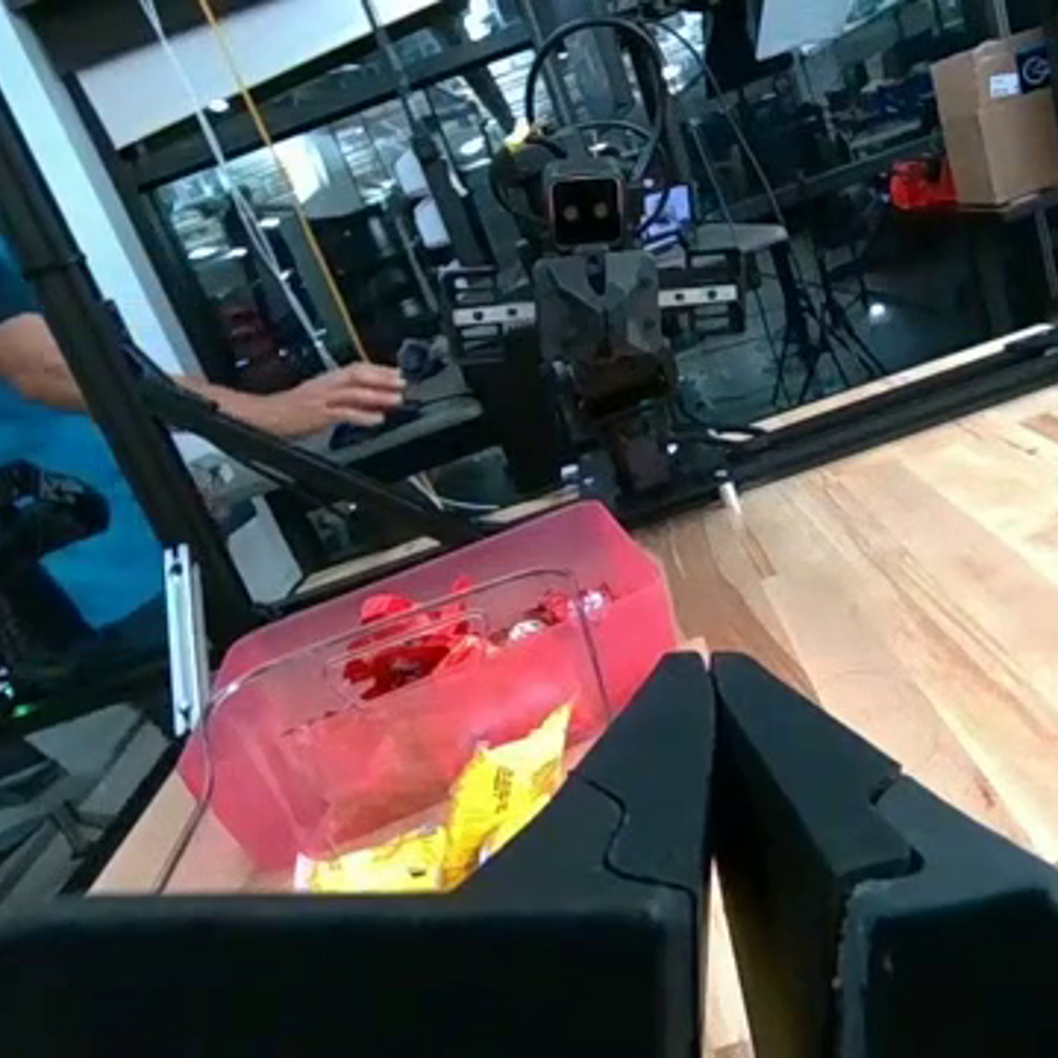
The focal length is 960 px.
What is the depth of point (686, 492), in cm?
75.4
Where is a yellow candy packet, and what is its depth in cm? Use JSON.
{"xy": [506, 783], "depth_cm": 36.2}
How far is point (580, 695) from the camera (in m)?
0.462
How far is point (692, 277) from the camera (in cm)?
61.8
